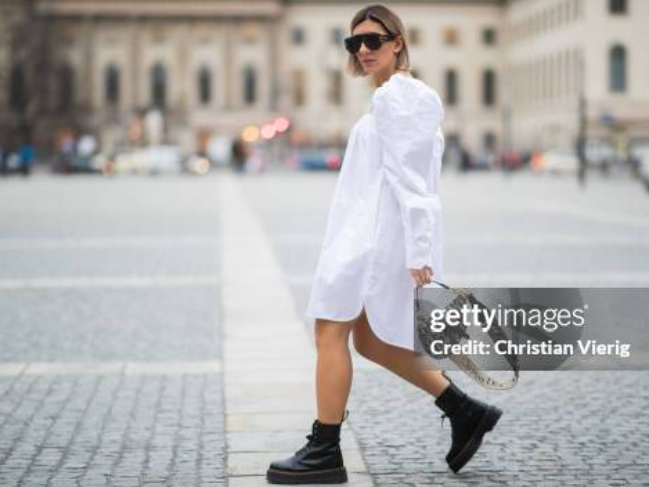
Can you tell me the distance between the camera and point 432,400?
7.21 meters

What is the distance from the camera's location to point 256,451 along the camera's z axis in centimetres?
595

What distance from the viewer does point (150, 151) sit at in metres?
71.0

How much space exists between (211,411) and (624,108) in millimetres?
73427

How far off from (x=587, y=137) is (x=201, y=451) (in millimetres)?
72877

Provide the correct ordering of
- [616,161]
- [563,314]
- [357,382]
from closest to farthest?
1. [563,314]
2. [357,382]
3. [616,161]

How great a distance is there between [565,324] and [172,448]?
6.15 ft

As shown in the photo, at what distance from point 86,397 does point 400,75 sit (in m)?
2.93

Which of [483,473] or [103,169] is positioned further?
[103,169]

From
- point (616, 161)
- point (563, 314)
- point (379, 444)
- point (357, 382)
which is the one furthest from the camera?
point (616, 161)

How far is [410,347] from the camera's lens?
5.19 metres

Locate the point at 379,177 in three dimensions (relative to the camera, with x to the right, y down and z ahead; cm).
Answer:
(20, -24, 522)

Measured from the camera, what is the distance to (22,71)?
78.7 metres

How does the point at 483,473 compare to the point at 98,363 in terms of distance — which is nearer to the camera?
the point at 483,473

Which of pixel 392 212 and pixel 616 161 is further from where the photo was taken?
pixel 616 161

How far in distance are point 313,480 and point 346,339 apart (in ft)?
1.80

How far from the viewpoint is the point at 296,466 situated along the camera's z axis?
5.39 meters

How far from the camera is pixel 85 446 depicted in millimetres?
6132

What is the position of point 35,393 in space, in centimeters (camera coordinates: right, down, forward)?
(-150, 78, 742)

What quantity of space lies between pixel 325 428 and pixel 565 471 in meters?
1.00

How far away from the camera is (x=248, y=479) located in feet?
18.0

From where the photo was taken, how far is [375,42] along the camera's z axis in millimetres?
5307

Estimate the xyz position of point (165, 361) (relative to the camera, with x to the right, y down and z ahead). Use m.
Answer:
(-0.95, 0.70, 8.51)
